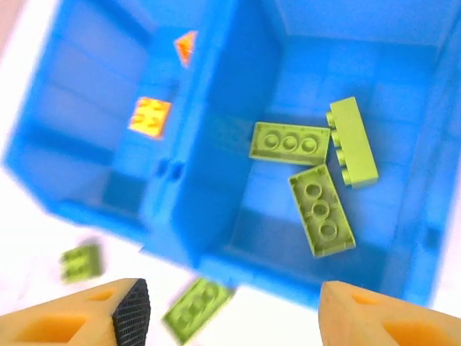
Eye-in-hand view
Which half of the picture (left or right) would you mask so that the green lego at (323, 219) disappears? Right
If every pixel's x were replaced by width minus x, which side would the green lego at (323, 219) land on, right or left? Left
